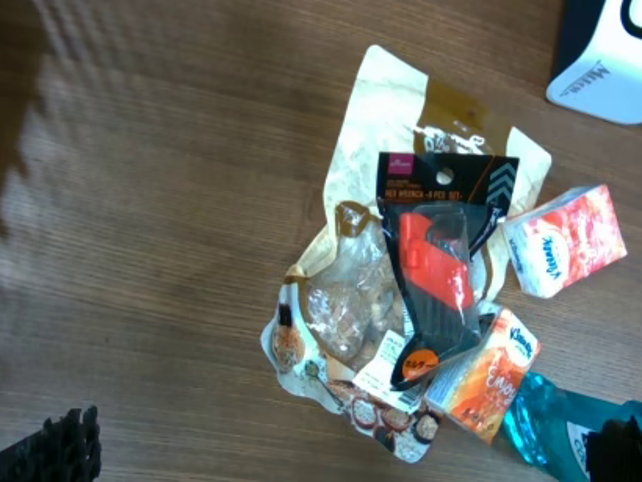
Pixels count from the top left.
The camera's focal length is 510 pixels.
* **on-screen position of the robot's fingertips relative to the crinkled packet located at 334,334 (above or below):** Below
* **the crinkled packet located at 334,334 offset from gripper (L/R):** Left by 0.3 cm
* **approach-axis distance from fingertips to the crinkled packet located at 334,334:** 17.3 cm
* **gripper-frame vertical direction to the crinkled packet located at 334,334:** Down
